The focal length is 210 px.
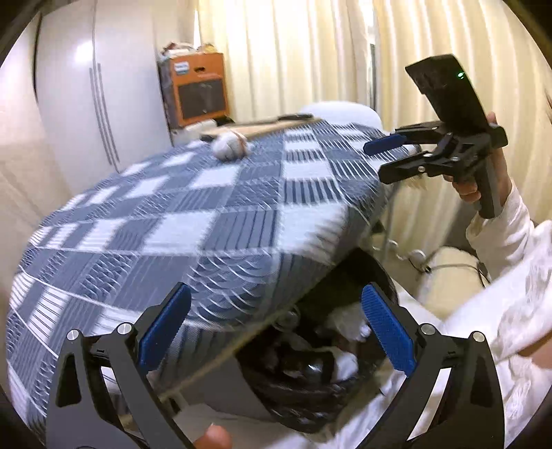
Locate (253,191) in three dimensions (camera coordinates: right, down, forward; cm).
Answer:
(-2.8, -4.4, 27.9)

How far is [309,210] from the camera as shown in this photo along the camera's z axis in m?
0.230

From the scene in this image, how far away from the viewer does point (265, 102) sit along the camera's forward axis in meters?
1.227

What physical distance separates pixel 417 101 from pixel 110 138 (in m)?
1.839

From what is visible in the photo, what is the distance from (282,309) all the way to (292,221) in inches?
3.51

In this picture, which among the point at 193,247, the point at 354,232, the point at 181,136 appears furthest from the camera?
the point at 181,136

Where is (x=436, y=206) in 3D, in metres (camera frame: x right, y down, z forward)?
(0.810, -0.090, 0.828)

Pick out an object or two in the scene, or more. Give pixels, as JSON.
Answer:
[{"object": "bin", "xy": [311, 411]}]

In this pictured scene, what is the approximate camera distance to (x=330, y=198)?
0.812 feet

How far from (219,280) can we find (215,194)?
0.156 meters

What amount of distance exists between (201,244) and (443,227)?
1133 mm

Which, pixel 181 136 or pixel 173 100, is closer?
pixel 173 100

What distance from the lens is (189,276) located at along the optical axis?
16.5 centimetres

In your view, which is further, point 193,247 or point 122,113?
point 122,113

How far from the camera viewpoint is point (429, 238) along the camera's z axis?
929 mm

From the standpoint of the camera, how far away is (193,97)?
3.983 ft

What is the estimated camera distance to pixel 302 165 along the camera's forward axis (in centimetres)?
34.5

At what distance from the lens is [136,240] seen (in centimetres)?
21.3
